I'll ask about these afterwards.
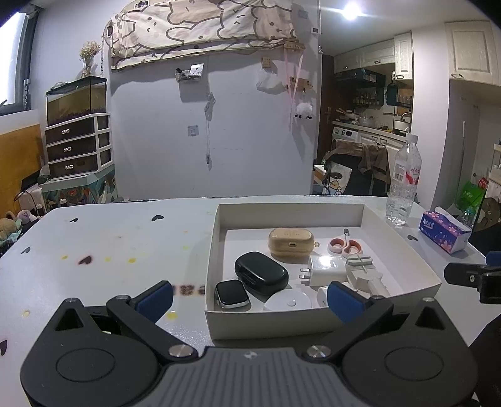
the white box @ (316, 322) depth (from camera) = 9 in.
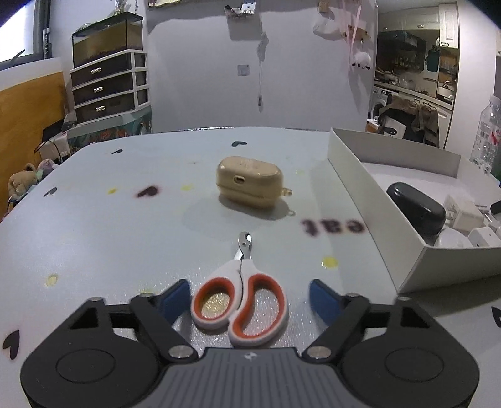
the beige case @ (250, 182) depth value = 9 in.
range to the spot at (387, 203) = 7 in.
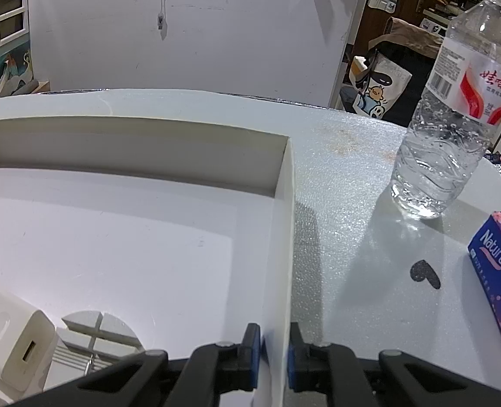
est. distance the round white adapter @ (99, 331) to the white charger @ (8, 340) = 2 in.
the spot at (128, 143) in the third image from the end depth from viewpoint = 43 in.
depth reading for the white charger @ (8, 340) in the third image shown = 5 in.
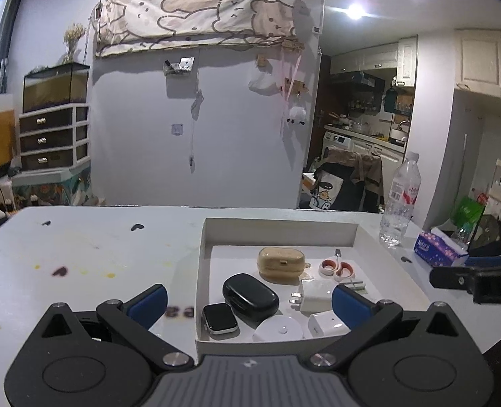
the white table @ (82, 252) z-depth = 15 in.
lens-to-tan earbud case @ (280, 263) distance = 14 in.
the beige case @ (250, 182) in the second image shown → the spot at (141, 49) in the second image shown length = 43 in.
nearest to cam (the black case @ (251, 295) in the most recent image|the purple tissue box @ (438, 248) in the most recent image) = The black case.
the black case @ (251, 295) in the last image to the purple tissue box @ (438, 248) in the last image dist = 17 in.
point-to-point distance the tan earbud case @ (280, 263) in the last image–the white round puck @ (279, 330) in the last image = 5 in.
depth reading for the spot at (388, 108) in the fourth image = 98 in.
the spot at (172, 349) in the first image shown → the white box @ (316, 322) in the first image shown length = 8 in.
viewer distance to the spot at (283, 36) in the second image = 31 in.
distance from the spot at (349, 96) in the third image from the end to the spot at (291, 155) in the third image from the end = 37 in.
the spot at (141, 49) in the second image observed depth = 30 in.
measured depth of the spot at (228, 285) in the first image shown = 12 in.
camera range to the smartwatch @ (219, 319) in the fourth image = 11 in.
